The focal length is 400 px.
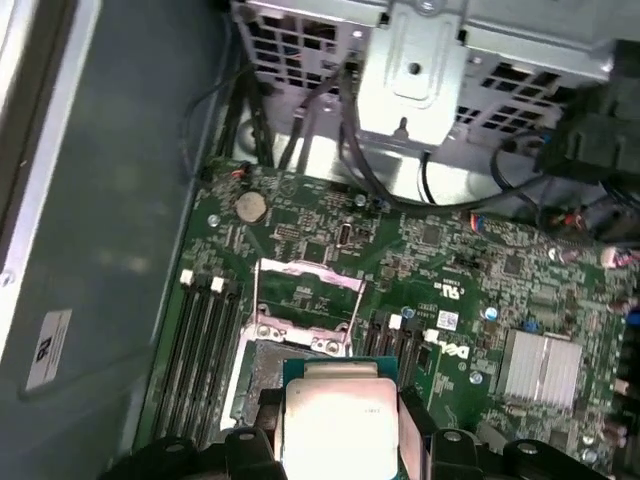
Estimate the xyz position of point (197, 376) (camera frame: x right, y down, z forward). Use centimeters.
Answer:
(-7.9, 8.7, 25.9)

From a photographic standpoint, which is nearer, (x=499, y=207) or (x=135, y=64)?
(x=135, y=64)

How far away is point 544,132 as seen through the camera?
0.258 metres

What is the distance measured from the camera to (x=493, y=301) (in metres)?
0.265

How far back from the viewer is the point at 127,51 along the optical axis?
156 mm

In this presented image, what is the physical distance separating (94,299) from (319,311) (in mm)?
135

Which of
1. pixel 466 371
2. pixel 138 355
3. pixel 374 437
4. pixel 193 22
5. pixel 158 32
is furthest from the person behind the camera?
pixel 466 371

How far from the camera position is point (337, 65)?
241 millimetres

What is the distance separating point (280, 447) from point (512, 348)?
179mm

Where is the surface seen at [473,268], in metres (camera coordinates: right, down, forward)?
(0.104, 0.016, 0.265)

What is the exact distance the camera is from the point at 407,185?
285 mm

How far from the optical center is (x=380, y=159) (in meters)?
0.287

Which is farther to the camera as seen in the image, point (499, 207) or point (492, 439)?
point (499, 207)

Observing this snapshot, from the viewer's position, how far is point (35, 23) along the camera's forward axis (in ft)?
0.402

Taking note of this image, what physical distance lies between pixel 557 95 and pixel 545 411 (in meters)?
0.198

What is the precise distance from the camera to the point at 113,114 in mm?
155

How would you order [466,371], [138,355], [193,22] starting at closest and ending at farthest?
[193,22] < [138,355] < [466,371]

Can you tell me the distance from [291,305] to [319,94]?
148 mm

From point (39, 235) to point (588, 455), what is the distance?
1.077ft

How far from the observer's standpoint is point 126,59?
0.156m

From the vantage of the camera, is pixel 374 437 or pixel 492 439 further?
pixel 492 439

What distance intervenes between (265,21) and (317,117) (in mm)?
86

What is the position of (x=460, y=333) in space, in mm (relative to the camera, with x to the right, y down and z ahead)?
(95, 60, 264)
